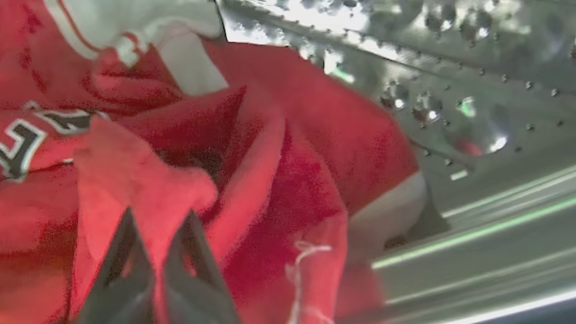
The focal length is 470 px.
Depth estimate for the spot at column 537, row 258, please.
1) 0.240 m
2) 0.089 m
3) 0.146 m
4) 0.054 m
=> 3
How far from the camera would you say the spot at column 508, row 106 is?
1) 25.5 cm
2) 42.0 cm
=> 1
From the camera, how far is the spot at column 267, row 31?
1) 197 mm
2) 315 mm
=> 2
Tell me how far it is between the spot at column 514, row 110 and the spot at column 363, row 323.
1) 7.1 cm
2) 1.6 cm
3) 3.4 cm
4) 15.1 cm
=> 4
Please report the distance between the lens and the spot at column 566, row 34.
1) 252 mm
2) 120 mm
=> 1
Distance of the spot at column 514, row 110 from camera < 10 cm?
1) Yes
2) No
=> 2
